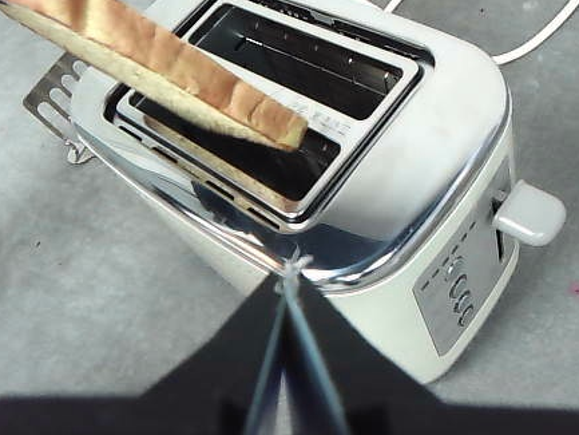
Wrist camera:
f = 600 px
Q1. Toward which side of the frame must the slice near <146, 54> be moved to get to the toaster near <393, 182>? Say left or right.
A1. right

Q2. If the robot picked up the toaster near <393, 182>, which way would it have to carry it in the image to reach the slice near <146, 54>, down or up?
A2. up

